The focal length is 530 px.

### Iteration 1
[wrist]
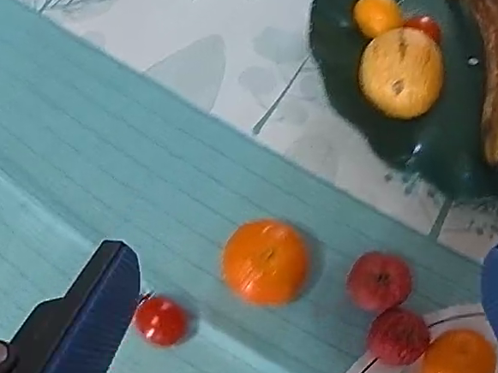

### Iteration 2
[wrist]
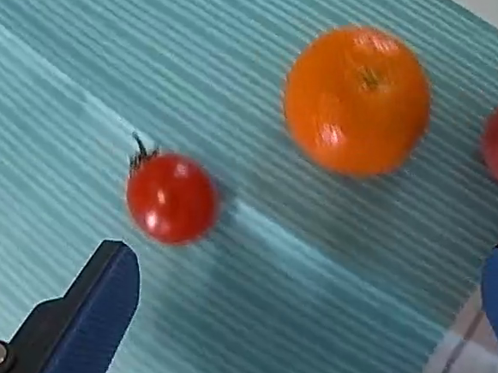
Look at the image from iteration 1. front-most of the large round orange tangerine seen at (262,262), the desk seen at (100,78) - the large round orange tangerine
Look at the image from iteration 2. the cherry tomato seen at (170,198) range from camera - 15 centimeters
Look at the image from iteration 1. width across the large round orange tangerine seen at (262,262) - 5 centimeters
